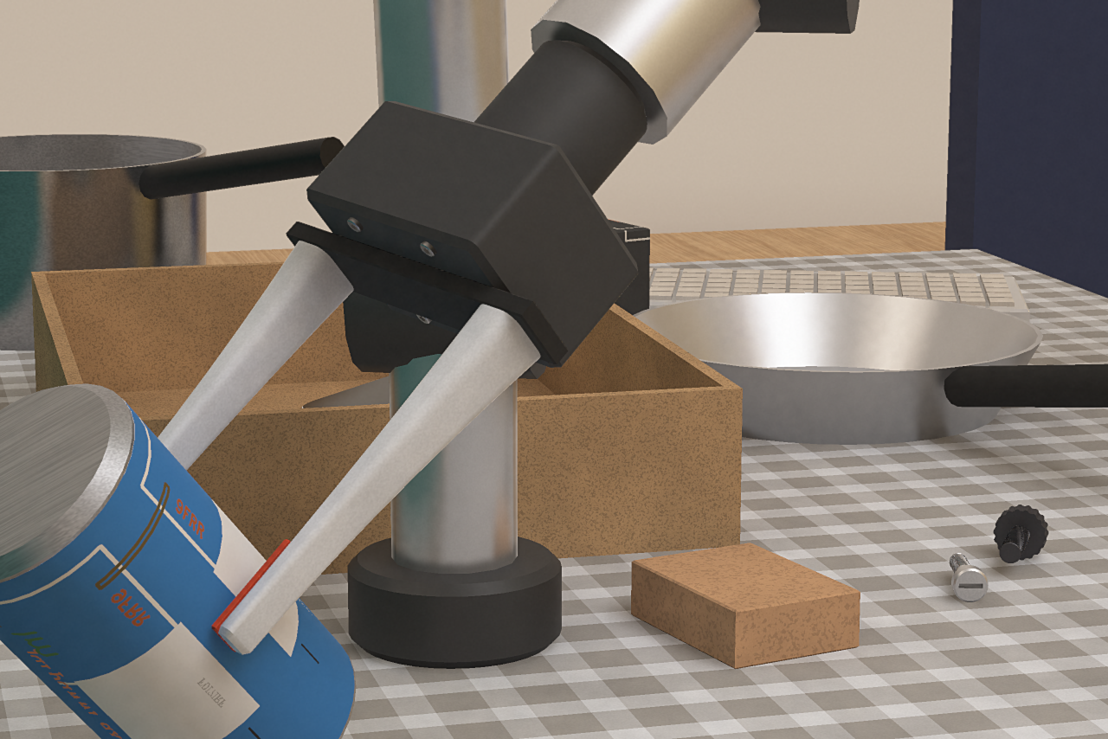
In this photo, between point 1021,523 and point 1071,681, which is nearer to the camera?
point 1071,681

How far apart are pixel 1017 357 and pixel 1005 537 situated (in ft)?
0.84

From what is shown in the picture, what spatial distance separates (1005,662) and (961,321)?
0.55m

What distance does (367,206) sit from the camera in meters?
0.74

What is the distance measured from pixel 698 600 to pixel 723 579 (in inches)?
0.88

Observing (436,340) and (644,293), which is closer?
(436,340)

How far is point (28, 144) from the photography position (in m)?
1.83

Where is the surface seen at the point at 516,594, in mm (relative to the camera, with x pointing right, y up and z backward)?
(-15, -90, -1042)

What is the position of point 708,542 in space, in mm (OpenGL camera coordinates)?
(72, -80, -1216)

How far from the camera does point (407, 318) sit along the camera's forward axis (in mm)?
1025

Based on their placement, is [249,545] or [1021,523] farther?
[1021,523]

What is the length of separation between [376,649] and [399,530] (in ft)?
0.16

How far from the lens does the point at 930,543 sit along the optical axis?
122.6 cm

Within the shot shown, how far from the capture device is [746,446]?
141.5 centimetres

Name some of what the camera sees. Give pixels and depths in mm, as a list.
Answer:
- bolt (1020,533): 1182 mm
- pan (871,346): 1600 mm

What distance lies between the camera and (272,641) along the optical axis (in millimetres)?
709

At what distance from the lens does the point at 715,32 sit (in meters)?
0.77

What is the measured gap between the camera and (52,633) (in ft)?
2.21
